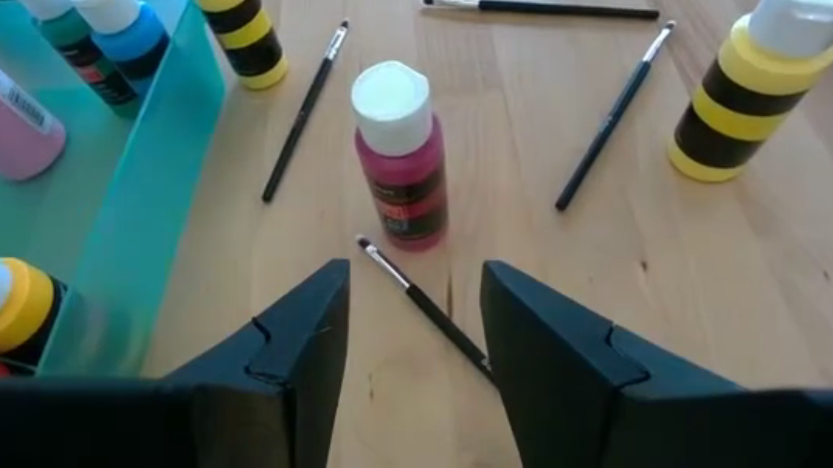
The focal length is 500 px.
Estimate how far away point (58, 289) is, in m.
0.20
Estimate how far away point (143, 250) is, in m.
0.24
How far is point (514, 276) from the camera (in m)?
0.10
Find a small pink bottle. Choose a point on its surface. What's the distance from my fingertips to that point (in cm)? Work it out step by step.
Where the fingertips would meet: pixel (414, 281), depth ≈ 11.0 cm
Small pink bottle: pixel (399, 129), depth ≈ 16.9 cm
Forward = object depth - fingertip depth = 16.9 - 11.0 = 5.9 cm
Right of the fingertips ≈ 0.1 cm
Down from the fingertips ≈ -4.1 cm
Total distance = sqrt(forward^2 + right^2 + down^2) = sqrt(5.9^2 + 0.1^2 + (-4.1)^2) = 7.2 cm
